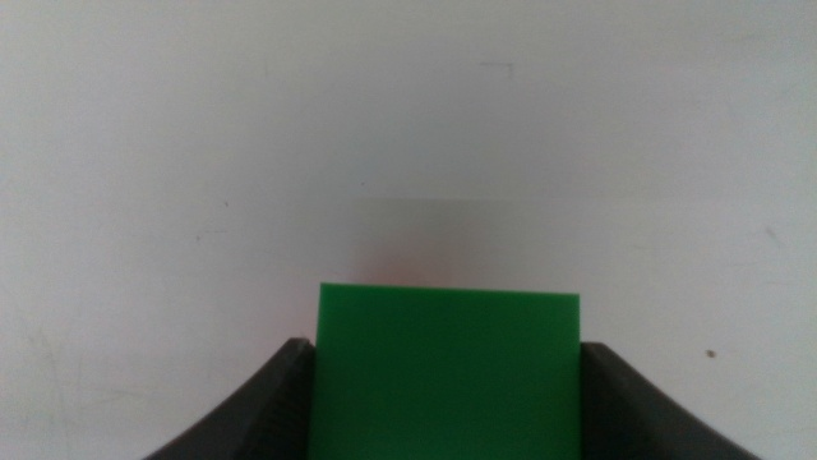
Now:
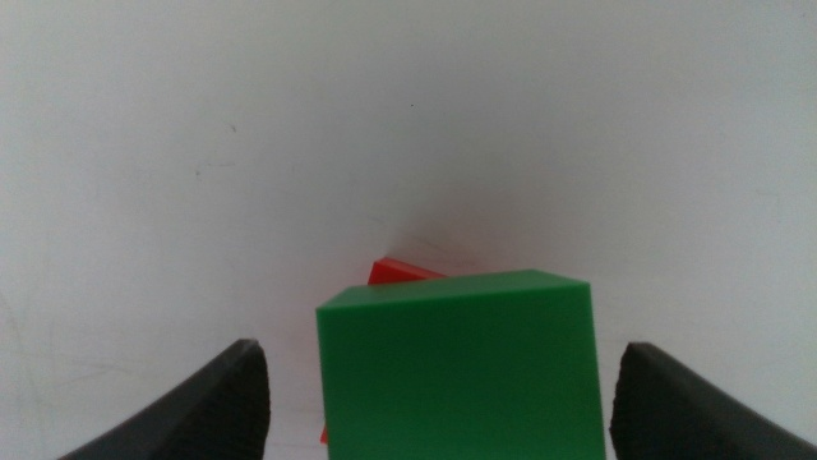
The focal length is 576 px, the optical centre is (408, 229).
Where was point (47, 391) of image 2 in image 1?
[74, 413]
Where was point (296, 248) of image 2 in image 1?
[273, 295]
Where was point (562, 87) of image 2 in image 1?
[477, 168]
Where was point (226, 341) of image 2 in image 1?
[216, 371]
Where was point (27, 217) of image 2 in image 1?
[65, 274]
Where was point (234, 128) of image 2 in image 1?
[226, 203]
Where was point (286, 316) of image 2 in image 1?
[264, 350]
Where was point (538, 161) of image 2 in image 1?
[460, 225]
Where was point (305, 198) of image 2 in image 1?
[280, 256]
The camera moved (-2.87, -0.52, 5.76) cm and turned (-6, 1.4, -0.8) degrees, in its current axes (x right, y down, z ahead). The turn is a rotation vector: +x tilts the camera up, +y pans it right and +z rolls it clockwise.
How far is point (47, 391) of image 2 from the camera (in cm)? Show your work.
Same point in image 1: (74, 413)
Lens distortion: small
Without the rotation = (74, 413) rotated by (6, -1.4, 0.8) degrees = (62, 346)
Shift in y = 346 - 391 = -45 px
Pixels from centre = 346 - 229 = 117 px
Depth = (focal length · move down - pixels from centre · move ahead) / shift = (576 · (-0.52) - 117 · 5.76) / (-45) = (-299.52 - 673.92) / (-45) = -973.44 / (-45) = 21.6 cm
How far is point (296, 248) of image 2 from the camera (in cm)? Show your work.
Same point in image 1: (273, 295)
Lens distortion: small
Without the rotation = (273, 295) rotated by (6, -1.4, 0.8) degrees = (258, 233)
Shift in x = 258 - 296 = -38 px
Pixels from centre = 258 - 408 = -150 px
Depth = (focal length · move right - pixels from centre · move ahead) / shift = (576 · (-2.87) - (-150) · 5.76) / (-38) = (-1653.12 - (-864)) / (-38) = -789.12 / (-38) = 20.8 cm
